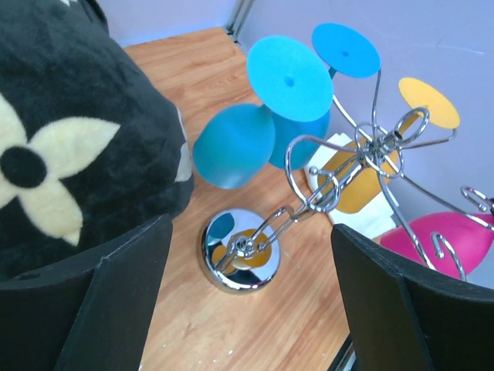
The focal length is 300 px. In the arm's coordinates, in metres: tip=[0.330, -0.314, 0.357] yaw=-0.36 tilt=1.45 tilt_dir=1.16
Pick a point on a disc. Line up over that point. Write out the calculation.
Disc: pixel (289, 77)
Going straight down, the gripper lands at: (154, 322)
Error right in the image ≈ 0.030 m
Error up in the image ≈ 0.132 m
Image right, in the arm's axes = (cos(yaw), sin(yaw)) = (cos(-0.36), sin(-0.36)) = (0.936, -0.352)
Image up, in the arm's axes = (-sin(yaw), cos(yaw)) = (0.352, 0.936)
Move = error right * image right + error up * image up = 0.030 * (0.936, -0.352) + 0.132 * (0.352, 0.936) = (0.075, 0.113) m
New position = tip + move = (0.330, -0.314) + (0.075, 0.113) = (0.405, -0.201) m
Distance to move = sqrt(0.075^2 + 0.113^2) = 0.136 m
Lined up before the move (within 0.02 m)? 0.136 >= 0.02, so no
